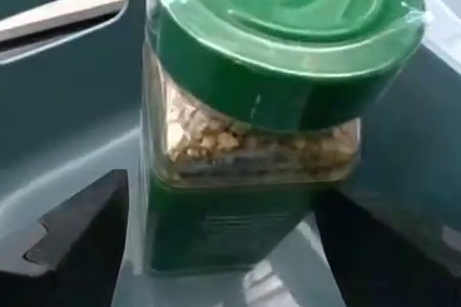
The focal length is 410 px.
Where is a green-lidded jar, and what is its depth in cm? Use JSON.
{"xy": [286, 25], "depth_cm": 6.8}
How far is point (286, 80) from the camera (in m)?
0.065
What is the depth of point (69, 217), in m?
0.076
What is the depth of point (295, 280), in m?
0.144
